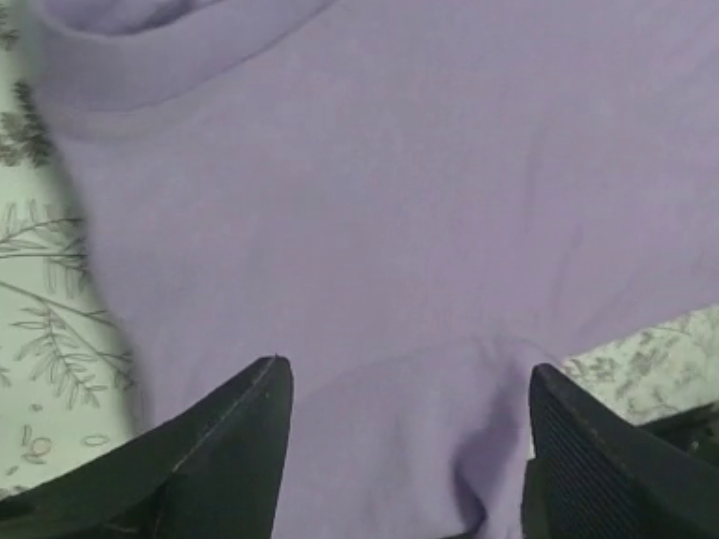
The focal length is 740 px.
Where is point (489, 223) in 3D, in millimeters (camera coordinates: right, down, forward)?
(56, -19, 310)

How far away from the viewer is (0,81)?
0.18 metres

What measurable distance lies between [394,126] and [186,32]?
84 mm

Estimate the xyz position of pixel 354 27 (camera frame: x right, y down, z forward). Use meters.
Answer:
(-0.001, -0.076, 0.231)

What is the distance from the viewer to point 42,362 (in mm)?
211

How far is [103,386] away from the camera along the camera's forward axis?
0.23m

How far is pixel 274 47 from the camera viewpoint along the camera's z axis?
0.712ft

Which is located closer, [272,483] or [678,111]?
[272,483]

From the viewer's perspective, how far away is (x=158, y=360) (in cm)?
22.9

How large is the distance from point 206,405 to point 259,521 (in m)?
0.02

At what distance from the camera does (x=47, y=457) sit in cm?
22.4

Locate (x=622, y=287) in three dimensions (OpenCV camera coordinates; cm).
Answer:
(14.9, 1.0, 40.7)

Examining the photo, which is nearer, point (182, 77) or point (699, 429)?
point (182, 77)

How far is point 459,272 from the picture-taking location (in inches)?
12.22

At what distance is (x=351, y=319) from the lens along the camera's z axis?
28.0 centimetres

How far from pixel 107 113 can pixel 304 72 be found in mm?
66

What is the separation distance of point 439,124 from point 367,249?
0.173 ft

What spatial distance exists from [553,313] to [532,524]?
0.16 meters

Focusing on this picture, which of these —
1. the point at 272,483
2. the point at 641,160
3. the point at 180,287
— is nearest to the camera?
the point at 272,483

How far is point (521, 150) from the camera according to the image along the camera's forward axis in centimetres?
30.6

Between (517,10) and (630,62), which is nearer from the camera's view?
(517,10)

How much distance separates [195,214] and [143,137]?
0.03 meters

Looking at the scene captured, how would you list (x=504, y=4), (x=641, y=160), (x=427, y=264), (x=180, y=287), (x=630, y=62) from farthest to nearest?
(x=641, y=160)
(x=630, y=62)
(x=427, y=264)
(x=504, y=4)
(x=180, y=287)
